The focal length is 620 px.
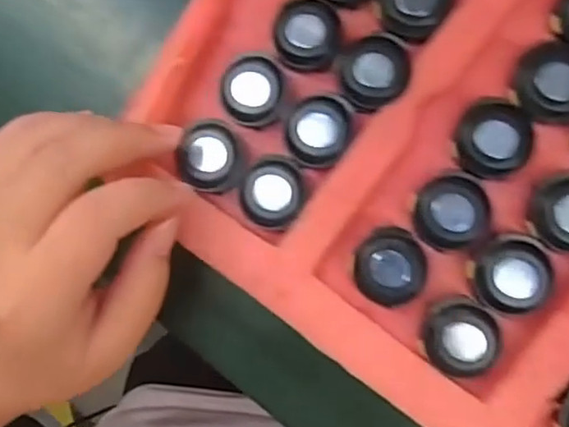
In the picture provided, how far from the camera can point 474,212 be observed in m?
0.25

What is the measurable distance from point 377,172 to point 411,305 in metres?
0.06

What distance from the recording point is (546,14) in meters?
0.26

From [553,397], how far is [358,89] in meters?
0.14

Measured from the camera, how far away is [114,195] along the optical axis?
7.92 inches

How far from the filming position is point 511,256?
0.815 ft

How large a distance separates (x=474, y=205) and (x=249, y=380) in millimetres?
125

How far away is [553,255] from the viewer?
250mm

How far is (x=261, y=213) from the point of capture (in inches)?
10.07

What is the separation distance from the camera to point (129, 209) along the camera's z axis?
20.8cm

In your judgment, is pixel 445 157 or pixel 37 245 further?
pixel 445 157

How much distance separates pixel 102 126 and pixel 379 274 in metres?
0.12

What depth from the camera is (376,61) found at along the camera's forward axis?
253 mm

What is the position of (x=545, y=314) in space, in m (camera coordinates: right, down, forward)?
(0.098, 0.038, 0.250)

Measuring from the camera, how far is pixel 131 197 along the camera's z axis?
208 millimetres

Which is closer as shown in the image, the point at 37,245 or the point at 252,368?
the point at 37,245

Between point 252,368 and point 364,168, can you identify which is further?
point 252,368

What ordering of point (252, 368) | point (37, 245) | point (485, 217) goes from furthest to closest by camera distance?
1. point (252, 368)
2. point (485, 217)
3. point (37, 245)

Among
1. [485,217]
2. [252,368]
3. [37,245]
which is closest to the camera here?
[37,245]

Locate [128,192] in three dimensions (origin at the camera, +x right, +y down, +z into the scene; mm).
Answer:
(-54, -7, 206)

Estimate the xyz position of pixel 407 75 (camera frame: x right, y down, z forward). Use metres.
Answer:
(0.048, -0.055, 0.252)

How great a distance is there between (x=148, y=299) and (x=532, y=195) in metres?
0.15

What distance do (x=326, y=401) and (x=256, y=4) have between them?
0.18 meters
